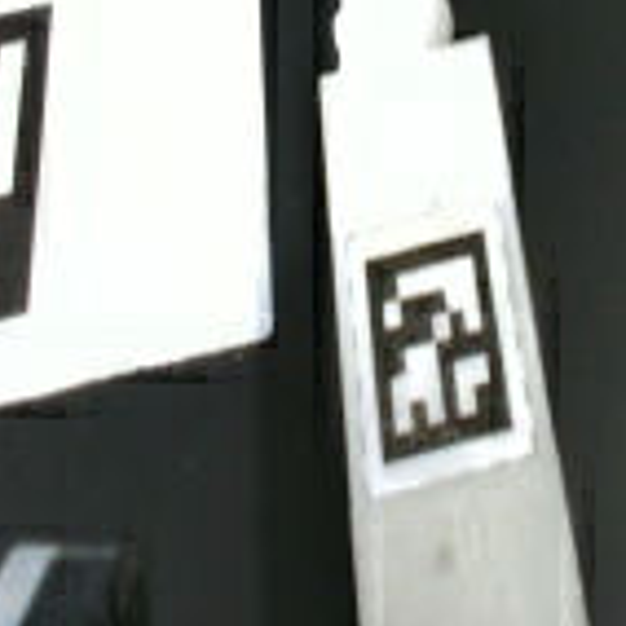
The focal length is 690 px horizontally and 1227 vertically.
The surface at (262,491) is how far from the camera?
13.4 centimeters

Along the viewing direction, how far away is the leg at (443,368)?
10.1 centimeters

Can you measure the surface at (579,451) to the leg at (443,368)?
4.2 centimeters

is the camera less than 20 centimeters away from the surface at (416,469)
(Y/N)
Y

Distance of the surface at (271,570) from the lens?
13.0 centimeters

